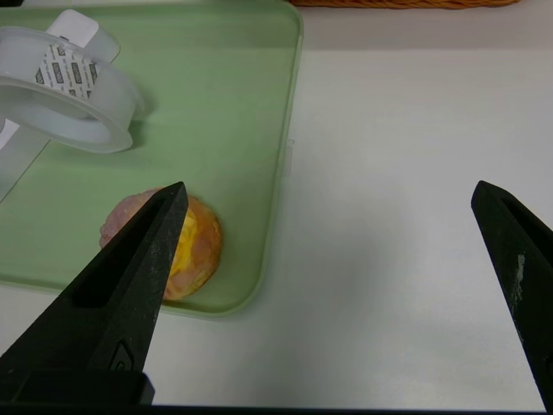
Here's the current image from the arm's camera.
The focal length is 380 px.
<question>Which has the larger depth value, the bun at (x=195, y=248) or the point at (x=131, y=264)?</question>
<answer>I think the bun at (x=195, y=248).</answer>
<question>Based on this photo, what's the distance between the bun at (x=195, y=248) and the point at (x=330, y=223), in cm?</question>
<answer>Around 9.4 cm, point to point.</answer>
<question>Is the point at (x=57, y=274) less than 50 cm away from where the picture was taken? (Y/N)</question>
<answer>Y</answer>
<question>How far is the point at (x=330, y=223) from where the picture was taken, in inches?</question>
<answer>It's about 10.4 in away.</answer>
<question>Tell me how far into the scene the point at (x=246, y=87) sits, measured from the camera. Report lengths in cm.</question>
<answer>31.2 cm.</answer>
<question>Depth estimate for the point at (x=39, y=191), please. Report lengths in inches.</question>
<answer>Depth: 12.9 in.</answer>
